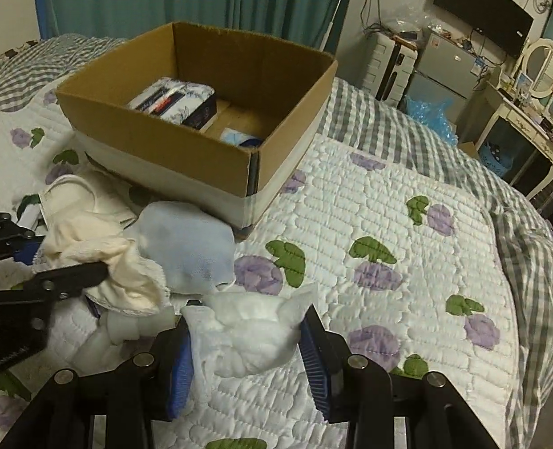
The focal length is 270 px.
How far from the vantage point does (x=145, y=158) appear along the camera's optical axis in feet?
0.638

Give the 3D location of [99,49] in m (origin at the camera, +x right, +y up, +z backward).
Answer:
(-0.420, 0.445, -0.469)

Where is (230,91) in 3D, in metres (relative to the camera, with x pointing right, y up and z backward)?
(-0.058, 0.176, -0.330)

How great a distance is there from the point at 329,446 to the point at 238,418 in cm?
6.5

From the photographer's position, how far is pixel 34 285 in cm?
10.2

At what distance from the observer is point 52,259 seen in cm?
13.2

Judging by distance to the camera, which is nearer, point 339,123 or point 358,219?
point 358,219

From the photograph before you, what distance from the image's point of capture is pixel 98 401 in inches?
2.02

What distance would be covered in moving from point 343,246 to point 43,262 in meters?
0.254

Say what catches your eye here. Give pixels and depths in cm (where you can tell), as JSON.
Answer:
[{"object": "white crumpled cloth", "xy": [251, 330], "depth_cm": 9.7}, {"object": "light blue cloth", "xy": [189, 246], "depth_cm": 18.4}, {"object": "open cardboard box", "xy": [207, 162], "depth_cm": 17.1}, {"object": "grey checked blanket", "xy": [527, 250]}]

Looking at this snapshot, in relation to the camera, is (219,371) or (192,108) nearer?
(219,371)

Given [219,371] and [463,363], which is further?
[463,363]

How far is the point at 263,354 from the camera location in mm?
95

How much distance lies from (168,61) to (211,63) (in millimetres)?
62

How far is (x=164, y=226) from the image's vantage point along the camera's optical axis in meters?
0.189

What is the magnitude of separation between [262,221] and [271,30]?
2172mm

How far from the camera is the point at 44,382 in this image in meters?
0.130

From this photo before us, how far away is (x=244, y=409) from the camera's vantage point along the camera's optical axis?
155mm
